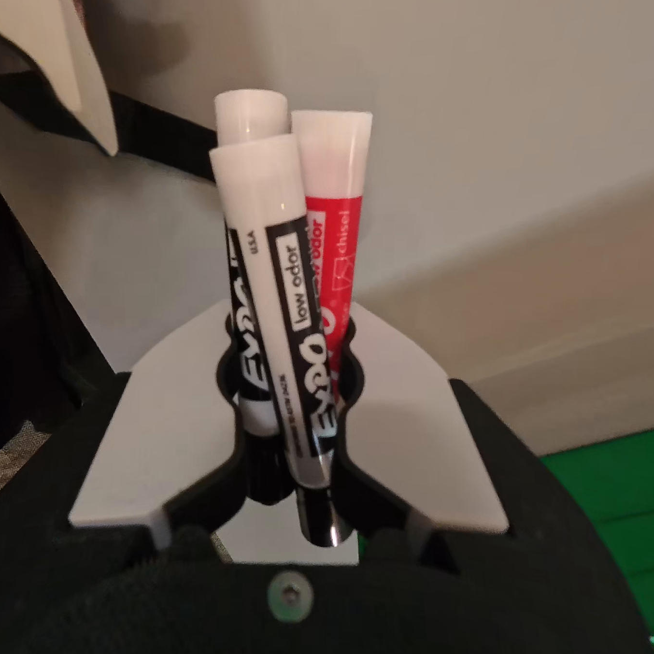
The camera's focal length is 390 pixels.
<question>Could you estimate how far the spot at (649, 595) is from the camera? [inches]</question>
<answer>Looks like 6.4 in.</answer>
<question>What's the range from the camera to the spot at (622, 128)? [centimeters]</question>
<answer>Close to 17.4 cm.</answer>
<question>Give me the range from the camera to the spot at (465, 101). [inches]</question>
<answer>Looks like 6.7 in.</answer>
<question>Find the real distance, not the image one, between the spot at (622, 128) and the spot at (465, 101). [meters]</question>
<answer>It's about 0.066 m.</answer>
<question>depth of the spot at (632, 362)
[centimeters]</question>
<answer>22.1 cm.</answer>
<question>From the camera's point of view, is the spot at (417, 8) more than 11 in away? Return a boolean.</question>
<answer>False</answer>
